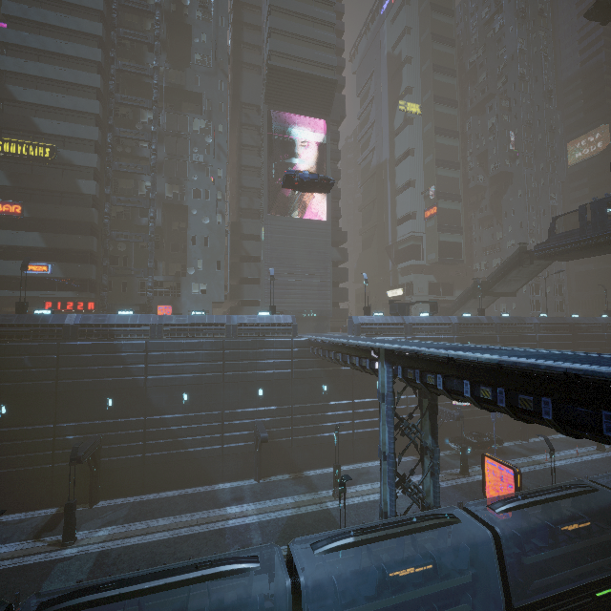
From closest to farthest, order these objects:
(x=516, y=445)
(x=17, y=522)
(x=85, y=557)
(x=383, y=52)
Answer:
1. (x=85, y=557)
2. (x=17, y=522)
3. (x=516, y=445)
4. (x=383, y=52)

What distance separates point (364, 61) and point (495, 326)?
73748 millimetres

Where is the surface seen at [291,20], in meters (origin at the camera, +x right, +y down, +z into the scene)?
(-1.77, -36.44, 39.06)

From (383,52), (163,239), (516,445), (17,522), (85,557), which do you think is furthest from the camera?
(383,52)

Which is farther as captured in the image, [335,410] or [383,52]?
[383,52]

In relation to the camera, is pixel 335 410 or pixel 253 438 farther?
pixel 335 410

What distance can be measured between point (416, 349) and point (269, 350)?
16930 millimetres

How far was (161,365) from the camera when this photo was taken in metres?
24.7

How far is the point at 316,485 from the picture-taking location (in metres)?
25.1

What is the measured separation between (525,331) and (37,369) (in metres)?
48.1

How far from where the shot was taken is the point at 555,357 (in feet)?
30.7

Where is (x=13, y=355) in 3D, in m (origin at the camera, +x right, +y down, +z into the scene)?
(-21.15, 3.64, 22.16)

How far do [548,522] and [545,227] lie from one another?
62.1 meters

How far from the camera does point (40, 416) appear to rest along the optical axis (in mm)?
22375

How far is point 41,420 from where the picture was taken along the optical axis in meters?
22.4

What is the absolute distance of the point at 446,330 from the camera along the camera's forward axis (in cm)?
3350

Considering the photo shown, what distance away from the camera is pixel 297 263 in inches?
1580

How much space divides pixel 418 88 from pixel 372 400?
196 ft

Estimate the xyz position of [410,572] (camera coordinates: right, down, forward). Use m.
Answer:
(3.72, 9.50, 10.88)

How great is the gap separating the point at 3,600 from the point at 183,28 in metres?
56.7

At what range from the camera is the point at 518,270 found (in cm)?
3628

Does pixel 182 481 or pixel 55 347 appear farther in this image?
pixel 182 481

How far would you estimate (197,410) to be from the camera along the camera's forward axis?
2541 cm
